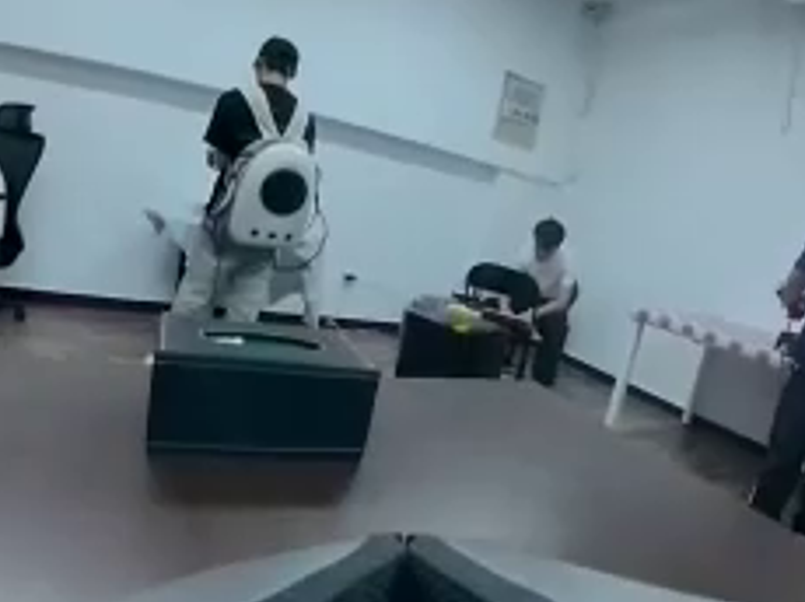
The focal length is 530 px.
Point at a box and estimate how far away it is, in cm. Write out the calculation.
Position in the image: (229, 386)
Edges: (153, 383), (377, 392)
Apparent size = √((377 − 153)² + (392 − 383)²) = 224 px
Actual size ≈ 21.6 cm
Distance from the camera = focal length × actual size ÷ apparent size = 530 × 21.6 ÷ 224 = 51.1 cm
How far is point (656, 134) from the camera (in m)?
4.048
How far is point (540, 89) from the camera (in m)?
4.481
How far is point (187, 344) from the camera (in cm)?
47.3
